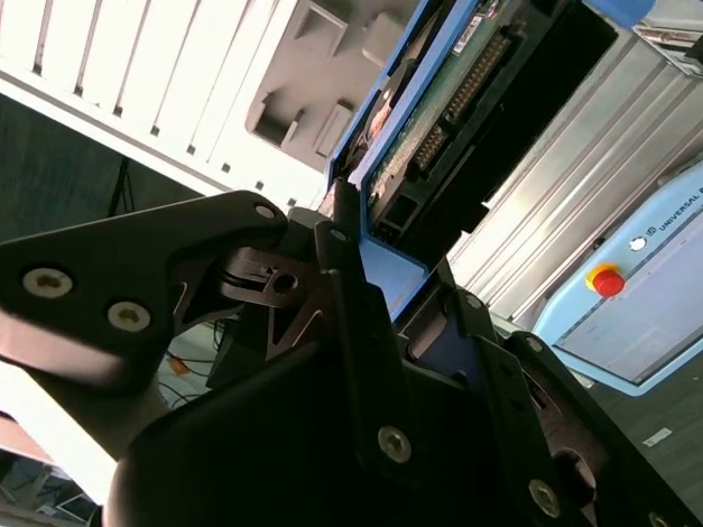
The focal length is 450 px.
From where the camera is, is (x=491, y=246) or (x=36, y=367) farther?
(x=491, y=246)

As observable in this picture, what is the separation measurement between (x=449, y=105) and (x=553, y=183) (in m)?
0.404

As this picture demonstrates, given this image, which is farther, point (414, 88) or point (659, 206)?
point (659, 206)

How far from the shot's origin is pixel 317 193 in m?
0.489

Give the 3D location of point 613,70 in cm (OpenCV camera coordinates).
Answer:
(24.8, -18.3, 41.5)

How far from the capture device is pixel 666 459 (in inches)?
80.02

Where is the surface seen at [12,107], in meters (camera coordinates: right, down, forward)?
(-0.968, -0.447, 1.249)

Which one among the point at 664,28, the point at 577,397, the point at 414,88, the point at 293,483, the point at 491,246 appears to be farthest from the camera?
the point at 491,246

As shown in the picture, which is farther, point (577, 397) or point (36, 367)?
point (577, 397)

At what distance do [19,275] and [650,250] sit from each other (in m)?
0.550

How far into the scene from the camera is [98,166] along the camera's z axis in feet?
4.344

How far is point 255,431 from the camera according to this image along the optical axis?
0.216 feet

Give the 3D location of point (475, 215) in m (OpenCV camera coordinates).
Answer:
(0.037, -0.014, 0.134)

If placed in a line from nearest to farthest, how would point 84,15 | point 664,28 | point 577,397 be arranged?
point 577,397 → point 664,28 → point 84,15

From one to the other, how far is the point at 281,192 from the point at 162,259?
0.416 meters

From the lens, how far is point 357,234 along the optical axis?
0.125m

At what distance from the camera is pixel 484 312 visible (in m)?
0.129

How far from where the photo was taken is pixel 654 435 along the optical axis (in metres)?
1.944

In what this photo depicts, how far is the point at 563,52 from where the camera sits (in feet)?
0.366

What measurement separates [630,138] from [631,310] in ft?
0.665

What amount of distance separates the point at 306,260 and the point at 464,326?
0.147 feet

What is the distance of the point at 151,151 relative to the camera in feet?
1.542

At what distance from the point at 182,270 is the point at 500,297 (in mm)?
518
